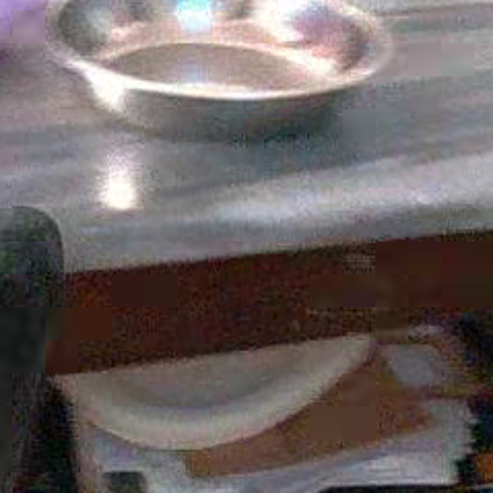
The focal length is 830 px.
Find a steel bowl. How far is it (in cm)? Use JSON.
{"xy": [194, 54], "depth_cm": 36.5}
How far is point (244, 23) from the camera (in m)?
0.372
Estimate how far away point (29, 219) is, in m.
0.093
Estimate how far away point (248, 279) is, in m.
0.281
